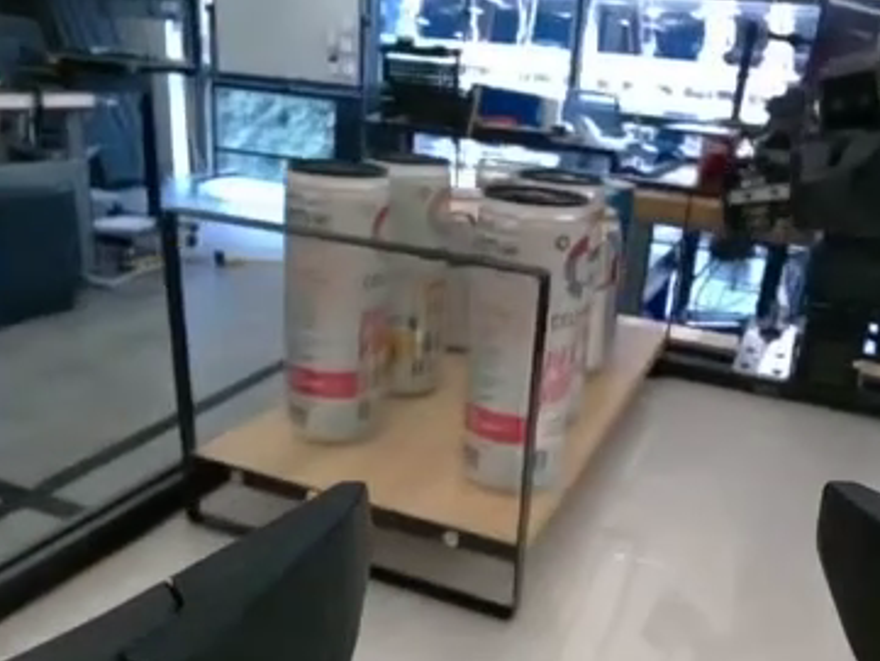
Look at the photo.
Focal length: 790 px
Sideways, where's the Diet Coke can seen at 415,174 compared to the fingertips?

left 7.9 cm

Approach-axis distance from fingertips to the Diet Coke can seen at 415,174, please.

about 40.9 cm

